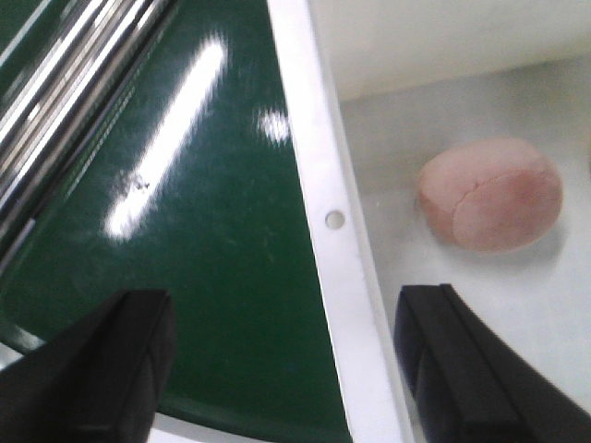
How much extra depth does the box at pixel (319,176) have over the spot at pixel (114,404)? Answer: by 87 mm
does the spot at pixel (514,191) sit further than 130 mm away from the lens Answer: Yes.
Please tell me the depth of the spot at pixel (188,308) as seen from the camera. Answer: The camera is 374 mm from the spot at pixel (188,308).
